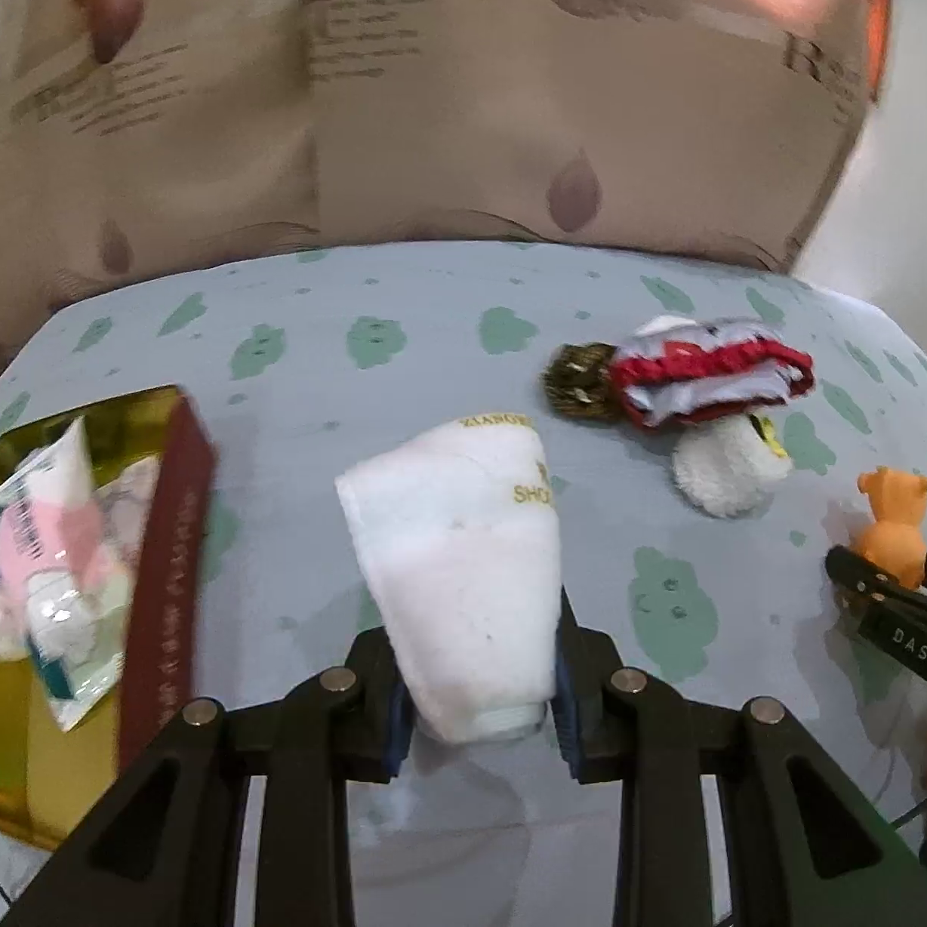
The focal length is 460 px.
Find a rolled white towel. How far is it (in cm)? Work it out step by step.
Pixel: (463, 549)
Endpoints: (378, 609), (560, 556)
Apparent span = sqrt((560 - 378)^2 + (609 - 556)^2) = 190 px
True span: about 4.1 cm
Depth = focal length * true span / apparent span = 460 * 4.1 / 190 = 9.9 cm
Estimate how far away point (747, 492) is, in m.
0.21
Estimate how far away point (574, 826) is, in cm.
13.1
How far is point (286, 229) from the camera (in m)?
0.41
